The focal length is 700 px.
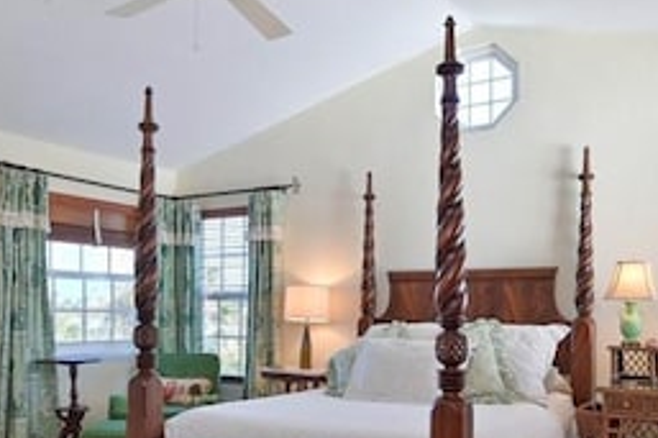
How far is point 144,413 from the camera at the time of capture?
3527mm

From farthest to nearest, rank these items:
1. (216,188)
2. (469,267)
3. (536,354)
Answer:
(216,188) > (469,267) > (536,354)

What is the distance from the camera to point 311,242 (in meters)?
5.93

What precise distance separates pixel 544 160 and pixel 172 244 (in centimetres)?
333

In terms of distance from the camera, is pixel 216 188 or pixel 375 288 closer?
pixel 375 288

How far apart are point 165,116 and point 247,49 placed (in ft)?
3.41

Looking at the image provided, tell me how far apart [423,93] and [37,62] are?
2759mm

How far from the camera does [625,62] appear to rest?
485 cm

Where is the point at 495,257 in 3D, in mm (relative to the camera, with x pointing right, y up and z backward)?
(1218, -306, -5119)

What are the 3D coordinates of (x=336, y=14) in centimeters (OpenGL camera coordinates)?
(5, 128, -474)

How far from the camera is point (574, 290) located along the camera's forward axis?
4.81 meters

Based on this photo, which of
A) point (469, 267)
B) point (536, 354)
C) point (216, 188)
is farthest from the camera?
point (216, 188)

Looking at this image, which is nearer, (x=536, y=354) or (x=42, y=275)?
(x=536, y=354)

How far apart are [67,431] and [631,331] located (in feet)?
13.5

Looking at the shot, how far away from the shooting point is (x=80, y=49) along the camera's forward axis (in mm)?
4577

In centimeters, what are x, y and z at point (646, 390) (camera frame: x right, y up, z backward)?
(178, -98, -381)

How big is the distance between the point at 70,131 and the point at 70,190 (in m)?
0.53

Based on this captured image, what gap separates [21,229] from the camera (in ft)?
17.4

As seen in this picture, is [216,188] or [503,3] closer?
[503,3]

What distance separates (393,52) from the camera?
5.53 meters

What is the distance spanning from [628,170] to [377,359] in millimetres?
2154

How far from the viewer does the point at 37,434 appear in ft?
17.1

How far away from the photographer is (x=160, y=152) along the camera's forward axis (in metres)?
6.21
